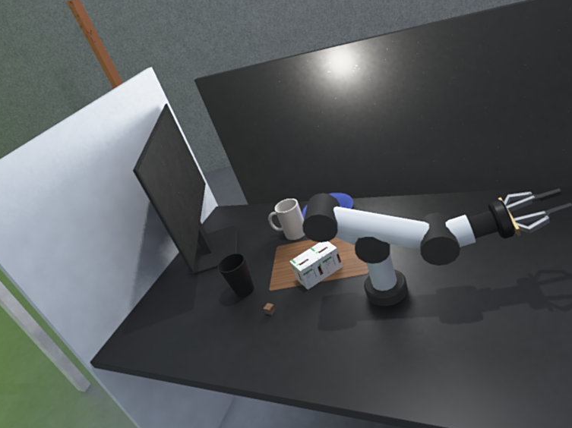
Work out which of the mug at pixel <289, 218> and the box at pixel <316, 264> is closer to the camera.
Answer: box
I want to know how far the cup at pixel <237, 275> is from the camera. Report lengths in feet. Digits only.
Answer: 4.1
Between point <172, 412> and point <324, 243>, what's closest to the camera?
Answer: point <324, 243>
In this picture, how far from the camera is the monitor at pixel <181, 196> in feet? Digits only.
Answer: 4.5
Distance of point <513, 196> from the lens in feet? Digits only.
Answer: 3.2
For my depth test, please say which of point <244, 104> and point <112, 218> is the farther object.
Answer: point <244, 104>
